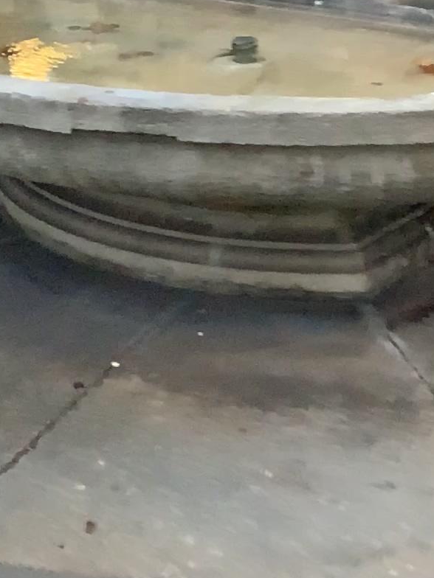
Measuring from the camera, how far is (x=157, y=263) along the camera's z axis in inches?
145

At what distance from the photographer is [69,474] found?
110 inches

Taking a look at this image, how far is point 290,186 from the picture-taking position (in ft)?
9.39

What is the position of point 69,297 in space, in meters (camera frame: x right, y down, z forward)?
(-0.45, 0.02, 3.63)

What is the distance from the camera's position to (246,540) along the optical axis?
256 cm

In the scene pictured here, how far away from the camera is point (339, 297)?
11.6 feet

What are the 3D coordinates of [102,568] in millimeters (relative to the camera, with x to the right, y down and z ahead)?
(-231, 565, 2505)

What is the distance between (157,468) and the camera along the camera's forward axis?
2814 millimetres

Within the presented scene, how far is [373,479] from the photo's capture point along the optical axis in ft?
9.00

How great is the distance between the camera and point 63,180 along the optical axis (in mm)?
3136

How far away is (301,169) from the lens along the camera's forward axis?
9.25ft
